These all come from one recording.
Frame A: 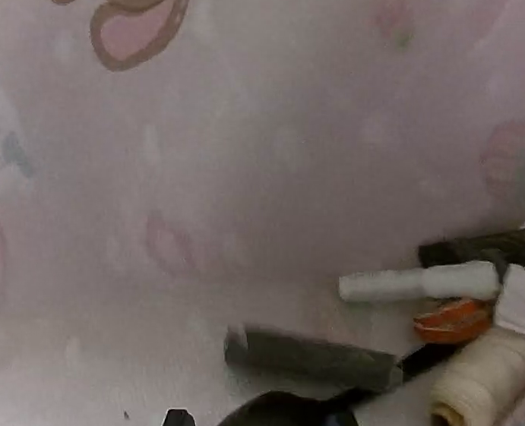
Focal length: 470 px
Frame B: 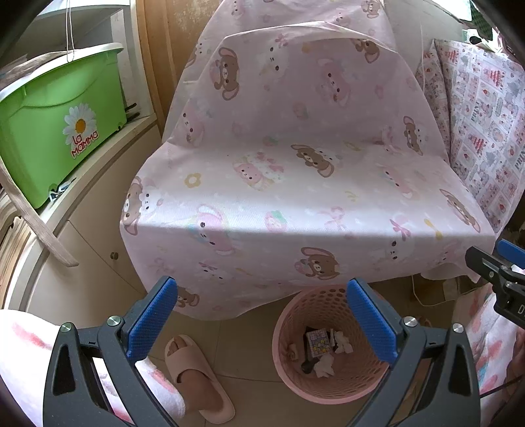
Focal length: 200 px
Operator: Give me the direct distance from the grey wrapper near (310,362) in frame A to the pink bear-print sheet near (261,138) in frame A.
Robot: 6.3 cm
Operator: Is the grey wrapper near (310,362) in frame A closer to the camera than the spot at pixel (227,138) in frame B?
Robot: yes
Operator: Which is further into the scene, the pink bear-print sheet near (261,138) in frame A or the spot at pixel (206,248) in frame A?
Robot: the spot at pixel (206,248) in frame A
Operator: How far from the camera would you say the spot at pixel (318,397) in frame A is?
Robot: 12.9 cm
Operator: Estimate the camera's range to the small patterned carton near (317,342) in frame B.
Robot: 43.8 cm
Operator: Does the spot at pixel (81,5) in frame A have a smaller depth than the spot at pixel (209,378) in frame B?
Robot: yes
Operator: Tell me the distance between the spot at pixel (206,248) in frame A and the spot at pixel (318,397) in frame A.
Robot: 5.7 cm
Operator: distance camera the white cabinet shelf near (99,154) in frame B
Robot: 34.8 cm
